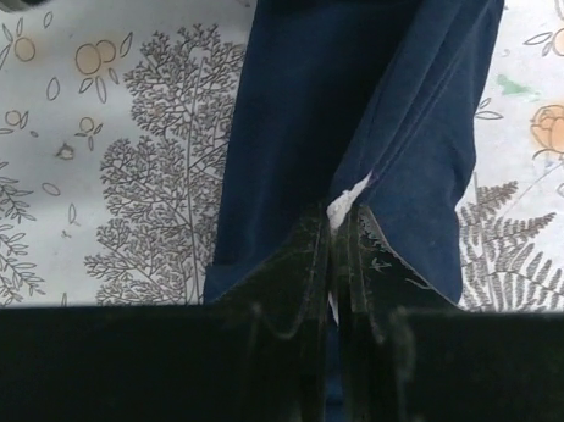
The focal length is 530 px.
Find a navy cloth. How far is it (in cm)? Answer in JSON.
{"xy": [375, 27], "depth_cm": 18.6}
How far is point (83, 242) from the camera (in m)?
0.205
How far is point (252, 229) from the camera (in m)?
0.194
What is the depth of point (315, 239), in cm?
11.0
